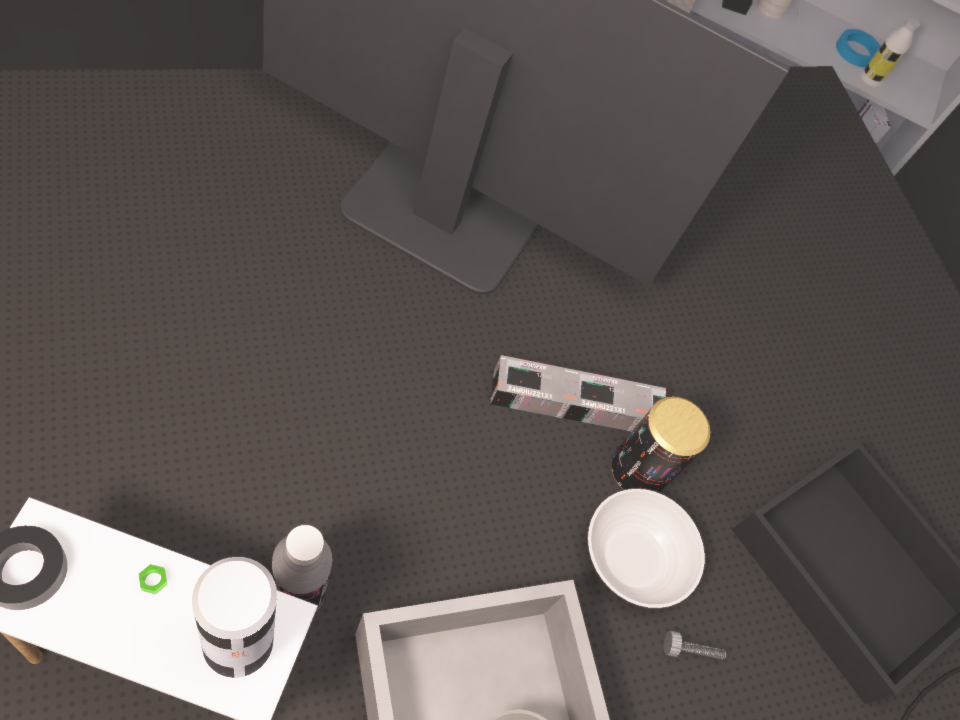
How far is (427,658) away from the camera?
864mm

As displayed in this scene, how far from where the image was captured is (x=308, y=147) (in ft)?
3.77

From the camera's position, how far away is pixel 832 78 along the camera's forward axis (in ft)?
4.75

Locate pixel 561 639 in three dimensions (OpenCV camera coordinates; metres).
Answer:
(0.078, 0.267, 0.866)

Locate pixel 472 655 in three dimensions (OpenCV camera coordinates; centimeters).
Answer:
(-0.7, 28.5, 87.4)

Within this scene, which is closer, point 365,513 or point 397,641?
point 397,641

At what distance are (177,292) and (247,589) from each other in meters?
0.51

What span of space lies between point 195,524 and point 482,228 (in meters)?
0.49

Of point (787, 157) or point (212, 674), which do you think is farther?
point (787, 157)

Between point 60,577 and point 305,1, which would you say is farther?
point 305,1

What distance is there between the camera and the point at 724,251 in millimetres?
1211

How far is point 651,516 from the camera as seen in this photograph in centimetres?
97.5

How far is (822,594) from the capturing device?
3.047 ft

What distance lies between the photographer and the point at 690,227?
1219mm

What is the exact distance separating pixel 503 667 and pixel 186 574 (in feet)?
1.07

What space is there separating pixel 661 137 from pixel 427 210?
323 millimetres

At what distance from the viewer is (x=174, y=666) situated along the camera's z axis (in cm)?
67.6
